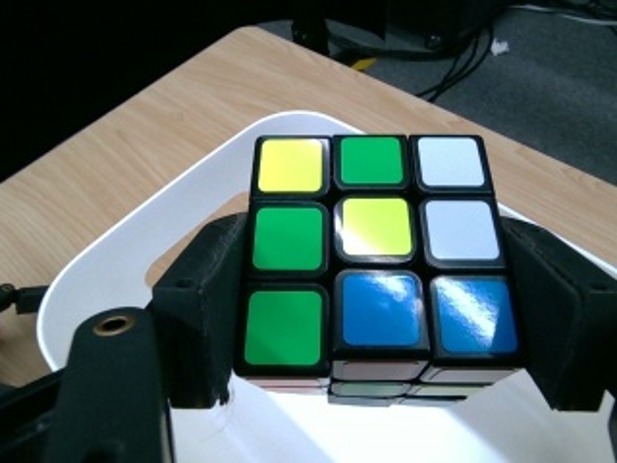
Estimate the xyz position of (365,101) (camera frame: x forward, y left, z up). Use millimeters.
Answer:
(457, -63, 143)

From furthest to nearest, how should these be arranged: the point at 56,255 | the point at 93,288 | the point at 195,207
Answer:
1. the point at 56,255
2. the point at 195,207
3. the point at 93,288

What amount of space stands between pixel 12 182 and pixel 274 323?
48.2 centimetres

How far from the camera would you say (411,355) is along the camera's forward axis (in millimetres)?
77

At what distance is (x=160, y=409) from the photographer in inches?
2.00

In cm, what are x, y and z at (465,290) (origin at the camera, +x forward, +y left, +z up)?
(8.3, -3.2, -1.2)

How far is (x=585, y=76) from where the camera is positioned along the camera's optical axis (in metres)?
1.336

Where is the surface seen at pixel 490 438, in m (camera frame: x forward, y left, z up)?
(0.261, -0.118, -0.134)

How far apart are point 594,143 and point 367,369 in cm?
141.1

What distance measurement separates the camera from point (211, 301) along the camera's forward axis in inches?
2.74

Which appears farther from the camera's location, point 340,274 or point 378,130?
point 378,130

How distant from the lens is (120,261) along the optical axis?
0.729ft

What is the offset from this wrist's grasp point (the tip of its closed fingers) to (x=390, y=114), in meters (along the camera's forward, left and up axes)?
(0.331, -0.071, 0.131)

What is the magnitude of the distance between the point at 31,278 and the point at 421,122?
1.303 feet

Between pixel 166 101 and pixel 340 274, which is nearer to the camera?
pixel 340 274

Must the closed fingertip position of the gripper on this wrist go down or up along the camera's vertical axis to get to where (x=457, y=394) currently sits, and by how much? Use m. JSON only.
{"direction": "down", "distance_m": 0.033}

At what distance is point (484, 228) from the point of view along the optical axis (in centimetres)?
8.9

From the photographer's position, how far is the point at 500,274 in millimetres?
85

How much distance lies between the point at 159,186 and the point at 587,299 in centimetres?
41.7

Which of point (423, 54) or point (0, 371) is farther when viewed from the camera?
point (423, 54)

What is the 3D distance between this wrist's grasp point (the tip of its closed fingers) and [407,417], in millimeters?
208

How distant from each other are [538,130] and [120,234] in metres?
1.332

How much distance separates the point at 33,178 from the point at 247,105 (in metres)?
0.235

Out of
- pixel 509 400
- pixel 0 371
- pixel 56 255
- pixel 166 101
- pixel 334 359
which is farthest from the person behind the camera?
pixel 166 101

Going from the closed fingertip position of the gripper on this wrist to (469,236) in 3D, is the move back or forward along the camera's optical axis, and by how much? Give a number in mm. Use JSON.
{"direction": "back", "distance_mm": 23}

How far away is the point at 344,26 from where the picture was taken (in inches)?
62.16

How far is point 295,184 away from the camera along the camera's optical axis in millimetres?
98
